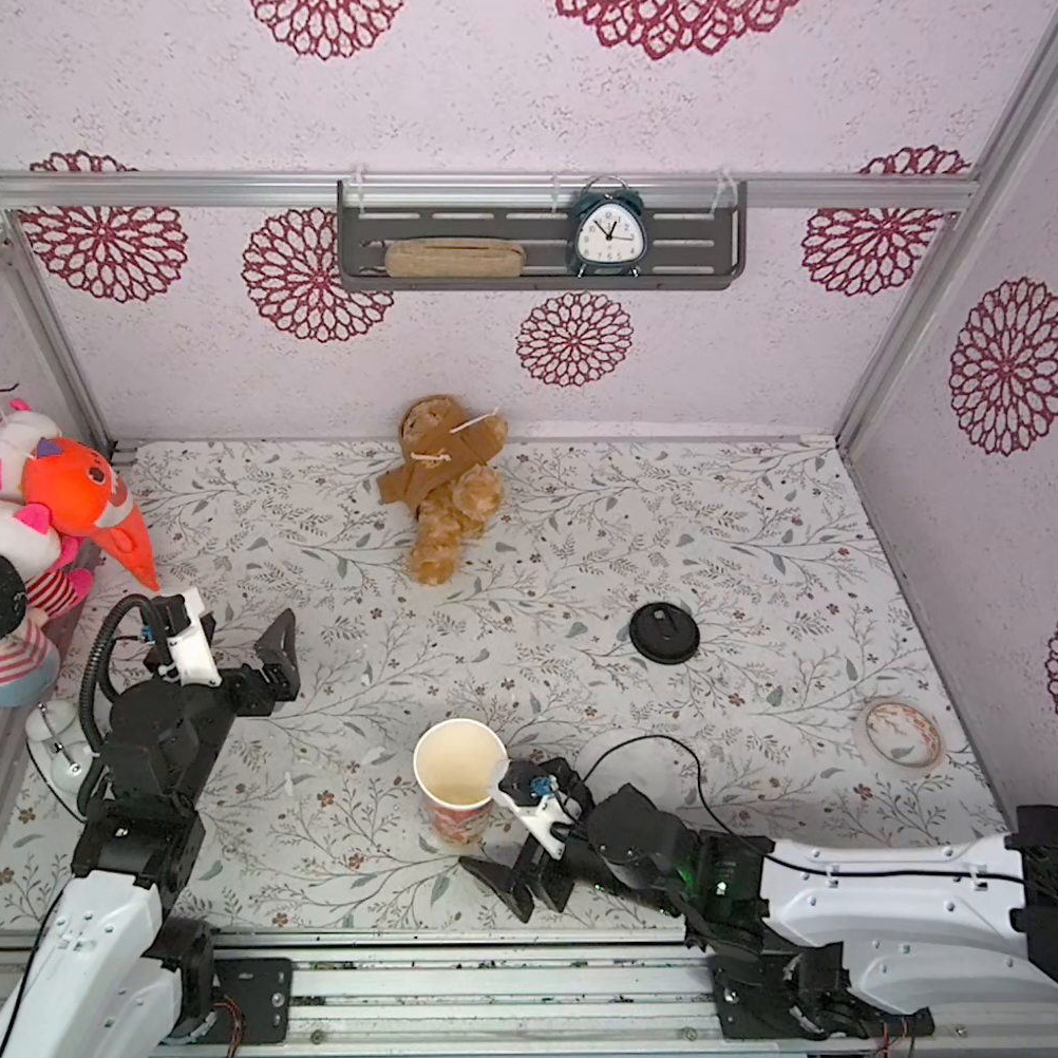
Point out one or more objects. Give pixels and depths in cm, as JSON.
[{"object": "black cup lid", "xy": [663, 633], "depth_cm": 100.7}, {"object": "teal alarm clock", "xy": [609, 234], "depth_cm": 91.6}, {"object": "brown teddy bear plush", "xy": [446, 469], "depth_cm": 109.1}]
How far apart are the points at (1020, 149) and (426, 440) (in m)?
0.782
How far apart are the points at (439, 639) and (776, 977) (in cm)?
50.5
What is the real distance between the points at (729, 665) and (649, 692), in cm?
11.1
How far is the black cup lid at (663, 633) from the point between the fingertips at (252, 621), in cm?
52.1
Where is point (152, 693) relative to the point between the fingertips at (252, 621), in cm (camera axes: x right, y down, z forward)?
-3.5, 3.2, -18.4
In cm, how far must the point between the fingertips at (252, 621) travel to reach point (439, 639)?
28.9
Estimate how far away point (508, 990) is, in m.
0.772
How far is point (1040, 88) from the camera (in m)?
0.848
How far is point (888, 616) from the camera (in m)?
1.039
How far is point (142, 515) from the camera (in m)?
1.146
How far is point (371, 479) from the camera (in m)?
1.186
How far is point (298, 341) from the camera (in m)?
1.139
